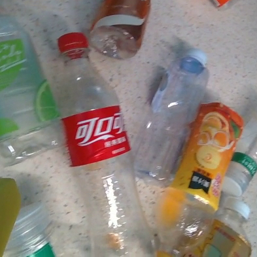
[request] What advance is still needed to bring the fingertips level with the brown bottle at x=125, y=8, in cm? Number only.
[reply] 21.2
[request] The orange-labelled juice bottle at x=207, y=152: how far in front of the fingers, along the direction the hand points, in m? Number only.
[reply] 0.168
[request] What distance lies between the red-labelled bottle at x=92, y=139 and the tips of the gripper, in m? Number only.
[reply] 0.136
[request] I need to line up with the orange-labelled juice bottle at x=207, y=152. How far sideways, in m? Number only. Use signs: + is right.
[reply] +0.072
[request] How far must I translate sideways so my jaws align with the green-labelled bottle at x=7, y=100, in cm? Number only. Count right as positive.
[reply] -10.6
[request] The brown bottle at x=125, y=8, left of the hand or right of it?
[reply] left
